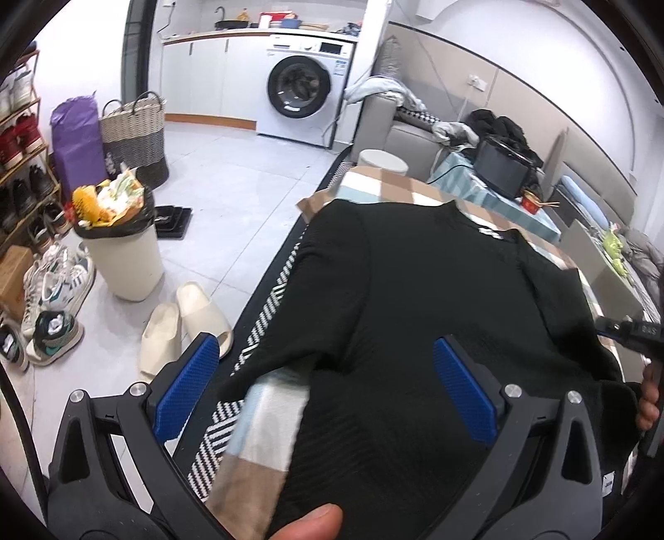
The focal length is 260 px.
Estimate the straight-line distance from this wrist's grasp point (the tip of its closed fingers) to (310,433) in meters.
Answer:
0.087

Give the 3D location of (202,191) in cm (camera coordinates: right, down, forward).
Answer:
(-71.0, -45.9, 142.6)

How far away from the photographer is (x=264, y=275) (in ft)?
3.397

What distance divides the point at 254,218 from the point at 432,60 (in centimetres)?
242.1

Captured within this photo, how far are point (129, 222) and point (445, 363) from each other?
78.2 cm

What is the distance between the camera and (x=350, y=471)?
137 millimetres

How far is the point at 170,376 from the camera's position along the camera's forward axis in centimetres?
7.5

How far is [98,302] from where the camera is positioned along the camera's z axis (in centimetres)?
76.3

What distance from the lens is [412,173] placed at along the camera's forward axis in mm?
1764

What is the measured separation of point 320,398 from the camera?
0.578 ft

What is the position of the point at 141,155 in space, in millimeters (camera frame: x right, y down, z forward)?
(-1071, -669, 1184)

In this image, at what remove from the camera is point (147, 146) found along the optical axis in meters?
1.172

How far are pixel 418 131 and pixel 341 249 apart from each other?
180.1 centimetres

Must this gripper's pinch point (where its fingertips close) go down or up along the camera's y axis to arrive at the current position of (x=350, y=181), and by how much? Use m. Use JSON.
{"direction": "up", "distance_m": 0.206}

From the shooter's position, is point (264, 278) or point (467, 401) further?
point (264, 278)

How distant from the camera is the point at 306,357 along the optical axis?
0.202m

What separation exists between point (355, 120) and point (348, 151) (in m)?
0.323

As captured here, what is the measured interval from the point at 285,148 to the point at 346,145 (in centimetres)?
55.9

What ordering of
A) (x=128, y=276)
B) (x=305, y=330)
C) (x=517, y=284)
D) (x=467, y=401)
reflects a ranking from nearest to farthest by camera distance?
(x=467, y=401) → (x=305, y=330) → (x=517, y=284) → (x=128, y=276)

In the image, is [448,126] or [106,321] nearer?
[106,321]

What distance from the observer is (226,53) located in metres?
1.755

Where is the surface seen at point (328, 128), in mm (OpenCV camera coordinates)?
(89, -1222, 2072)

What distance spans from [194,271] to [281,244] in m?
0.423

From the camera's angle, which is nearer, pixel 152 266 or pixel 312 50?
pixel 152 266

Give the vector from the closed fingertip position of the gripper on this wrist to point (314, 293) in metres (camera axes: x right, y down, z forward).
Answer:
(-0.004, -0.008, 0.121)

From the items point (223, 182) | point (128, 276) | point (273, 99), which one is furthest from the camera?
point (273, 99)

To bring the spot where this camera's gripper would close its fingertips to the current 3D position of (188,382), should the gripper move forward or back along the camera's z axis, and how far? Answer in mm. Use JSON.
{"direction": "back", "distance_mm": 49}
